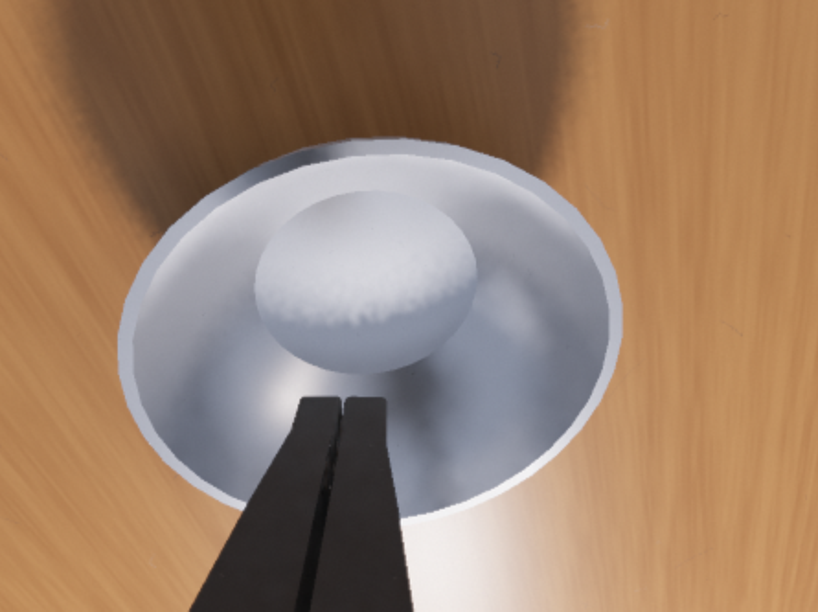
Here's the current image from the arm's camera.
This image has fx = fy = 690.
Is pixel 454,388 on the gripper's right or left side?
Going by the photo, right.
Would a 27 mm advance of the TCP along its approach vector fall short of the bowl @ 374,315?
Yes
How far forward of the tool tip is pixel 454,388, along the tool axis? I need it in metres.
Pixel 454,388 is 0.051 m ahead.
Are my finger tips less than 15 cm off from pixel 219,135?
Yes
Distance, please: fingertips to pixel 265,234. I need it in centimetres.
Roughly 5.4 cm.
